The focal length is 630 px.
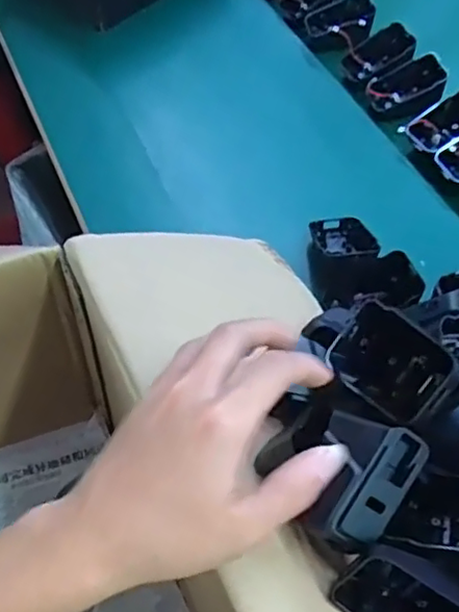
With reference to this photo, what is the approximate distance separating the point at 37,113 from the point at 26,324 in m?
0.284

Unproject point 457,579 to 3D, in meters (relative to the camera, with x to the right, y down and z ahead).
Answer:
(0.123, 0.149, 0.338)

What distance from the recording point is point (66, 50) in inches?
28.07

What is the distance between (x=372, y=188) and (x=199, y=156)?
0.546 feet

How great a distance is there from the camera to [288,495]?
0.272 metres

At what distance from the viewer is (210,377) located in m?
0.288

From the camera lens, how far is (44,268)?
0.438m

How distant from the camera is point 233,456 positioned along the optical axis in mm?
263

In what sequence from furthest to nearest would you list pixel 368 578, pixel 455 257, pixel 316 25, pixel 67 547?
pixel 316 25, pixel 455 257, pixel 368 578, pixel 67 547

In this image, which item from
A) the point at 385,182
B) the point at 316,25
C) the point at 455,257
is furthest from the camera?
the point at 316,25

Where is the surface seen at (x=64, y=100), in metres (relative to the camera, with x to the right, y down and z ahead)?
(-0.173, -0.211, 0.666)

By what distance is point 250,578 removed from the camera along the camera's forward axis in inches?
11.86

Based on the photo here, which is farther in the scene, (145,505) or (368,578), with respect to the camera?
(368,578)

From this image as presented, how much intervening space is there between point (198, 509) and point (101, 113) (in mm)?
505

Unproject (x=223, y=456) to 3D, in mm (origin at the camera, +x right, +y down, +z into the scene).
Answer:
(-3, 64, 260)

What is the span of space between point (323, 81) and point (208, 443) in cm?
51.8

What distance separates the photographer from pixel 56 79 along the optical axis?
26.82 inches

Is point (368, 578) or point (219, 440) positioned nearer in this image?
point (219, 440)

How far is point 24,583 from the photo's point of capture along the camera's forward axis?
0.789 feet

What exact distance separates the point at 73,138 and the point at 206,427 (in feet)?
1.509

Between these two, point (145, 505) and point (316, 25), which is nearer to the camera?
point (145, 505)

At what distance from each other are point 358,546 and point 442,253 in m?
0.312

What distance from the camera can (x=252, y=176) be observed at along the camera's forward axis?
24.48 inches
